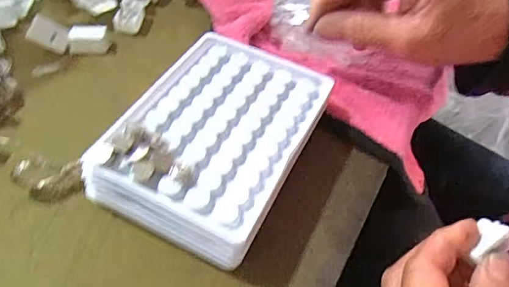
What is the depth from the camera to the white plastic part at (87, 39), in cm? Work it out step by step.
Edge pixels: (67, 39), (110, 39)
Actual size parallel to the image plane ≈ 3.1 cm
Size in pixels = 110 − 67 = 43 px
Focal length ≈ 430 px
Depth = focal length × actual size / size in pixels = 430 × 3.1 / 43 = 31.0 cm
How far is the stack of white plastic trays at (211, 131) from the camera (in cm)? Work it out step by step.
Edge pixels: (251, 46), (150, 232)
Actual size parallel to the image plane ≈ 12.5 cm
Size in pixels = √((251 − 150)² + (232 − 46)²) = 212 px
Depth = focal length × actual size / size in pixels = 430 × 12.5 / 212 = 25.4 cm
